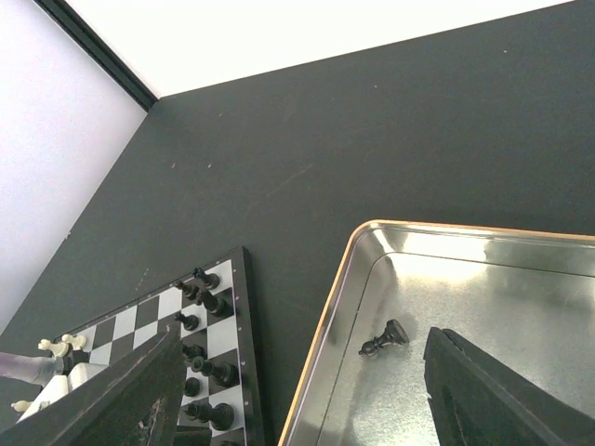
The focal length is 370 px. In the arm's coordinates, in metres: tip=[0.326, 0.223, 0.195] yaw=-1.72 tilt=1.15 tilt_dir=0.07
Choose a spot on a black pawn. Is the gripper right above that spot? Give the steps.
Black pawn: at (393, 334)
Where the gripper would land: (431, 435)
Offset right in the picture ≈ -0.011 m
Offset up in the picture ≈ 0.062 m
Picture right, in the arm's axes = (cos(yaw), sin(yaw)) = (cos(-1.72), sin(-1.72)) = (-0.149, -0.989)
Picture up, in the arm's axes = (-sin(yaw), cos(yaw)) = (0.989, -0.149)
Move = offset right * picture right + offset up * picture up = -0.011 * (-0.149, -0.989) + 0.062 * (0.989, -0.149) = (0.063, 0.002) m
New position = tip + move = (0.326, 0.223) + (0.063, 0.002) = (0.389, 0.225) m
Distance to move = sqrt(0.063^2 + 0.002^2) = 0.063 m
Lined up (within 0.02 m)? 0.063 >= 0.02, so no
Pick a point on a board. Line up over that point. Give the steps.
Board: at (121, 330)
Where the gripper would land: (431, 435)
Offset right in the picture ≈ -0.305 m
Offset up in the picture ≈ 0.112 m
Picture right, in the arm's axes = (cos(yaw), sin(yaw)) = (cos(-1.72), sin(-1.72)) = (-0.149, -0.989)
Picture up, in the arm's axes = (-sin(yaw), cos(yaw)) = (0.989, -0.149)
Move = offset right * picture right + offset up * picture up = -0.305 * (-0.149, -0.989) + 0.112 * (0.989, -0.149) = (0.156, 0.285) m
New position = tip + move = (0.326, 0.223) + (0.156, 0.285) = (0.482, 0.508) m
Distance to move = sqrt(0.156^2 + 0.285^2) = 0.325 m
Lined up before the move (within 0.02 m)? 0.325 >= 0.02, so no
